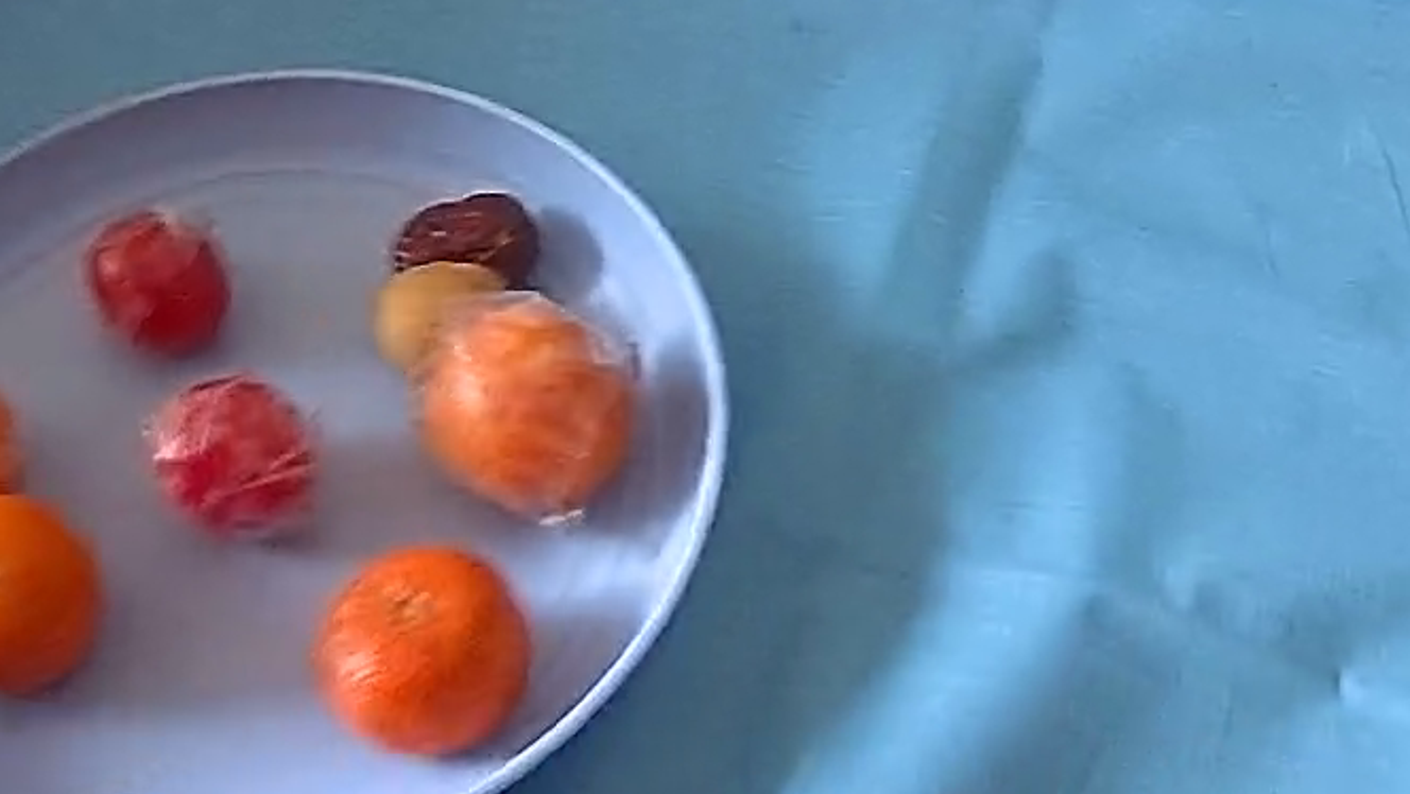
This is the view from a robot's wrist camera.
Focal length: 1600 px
1. Which one is the better candidate to cover up the other by being placed over it, the plate seen at (198,720) or the plastic-wrapped orange seen at (529,393)? Return JSON.
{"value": "the plate"}
2. Could the robot's hand more easily wrap fully around the plate seen at (198,720) than around the plastic-wrapped orange seen at (529,393)? Return JSON.
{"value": "no"}
